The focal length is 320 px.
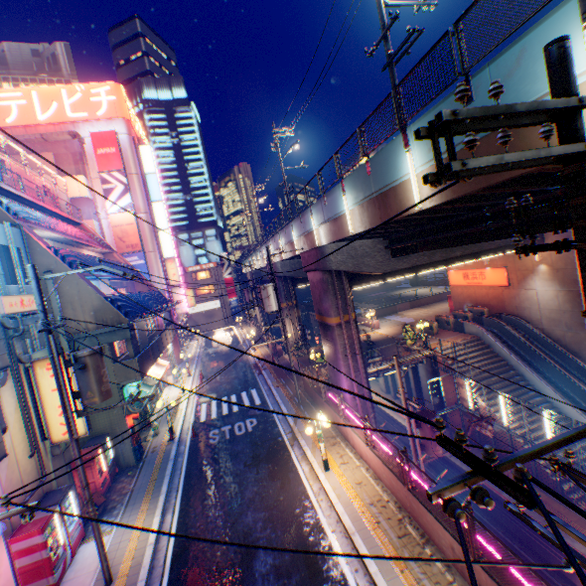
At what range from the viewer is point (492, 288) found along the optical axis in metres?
28.2

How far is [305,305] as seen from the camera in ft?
194

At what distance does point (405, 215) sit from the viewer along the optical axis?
35.3ft

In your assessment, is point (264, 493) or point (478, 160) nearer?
point (478, 160)

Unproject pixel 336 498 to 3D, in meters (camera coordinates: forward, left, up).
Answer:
(11.59, -1.55, -7.31)

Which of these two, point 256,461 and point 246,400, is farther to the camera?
point 246,400

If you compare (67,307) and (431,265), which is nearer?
(67,307)

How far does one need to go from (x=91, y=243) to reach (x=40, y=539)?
70.5 feet

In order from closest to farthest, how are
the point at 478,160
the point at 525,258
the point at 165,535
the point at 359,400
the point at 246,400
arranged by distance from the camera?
the point at 478,160 → the point at 165,535 → the point at 359,400 → the point at 246,400 → the point at 525,258

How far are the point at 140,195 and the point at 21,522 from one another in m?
32.9

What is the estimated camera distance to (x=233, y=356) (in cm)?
3694

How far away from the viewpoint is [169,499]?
13.8 meters

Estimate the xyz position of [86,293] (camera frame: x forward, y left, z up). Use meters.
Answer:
(16.01, 10.41, 0.00)

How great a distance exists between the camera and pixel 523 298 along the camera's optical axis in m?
25.5

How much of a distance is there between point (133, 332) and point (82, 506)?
7.86 metres

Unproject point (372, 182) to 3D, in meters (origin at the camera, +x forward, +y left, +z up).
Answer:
(12.17, -3.09, 4.30)

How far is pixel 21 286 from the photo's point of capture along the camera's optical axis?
12.9 metres

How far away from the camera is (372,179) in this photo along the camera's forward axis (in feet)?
39.8

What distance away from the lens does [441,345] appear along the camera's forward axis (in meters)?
24.8

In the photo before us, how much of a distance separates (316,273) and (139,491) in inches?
541

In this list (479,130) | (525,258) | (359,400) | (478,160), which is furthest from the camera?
(525,258)

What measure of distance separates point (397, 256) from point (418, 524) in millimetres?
13068

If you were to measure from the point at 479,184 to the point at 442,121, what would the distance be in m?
6.23
